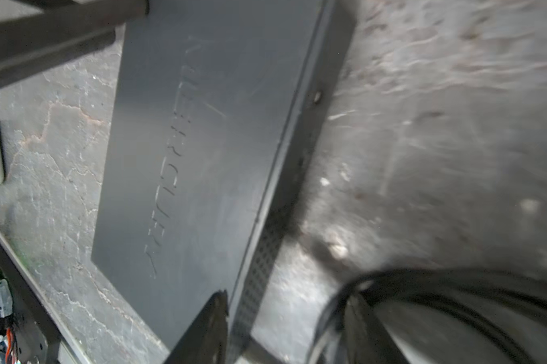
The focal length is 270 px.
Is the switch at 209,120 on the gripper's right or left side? left
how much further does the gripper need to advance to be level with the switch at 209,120 4.1 centimetres
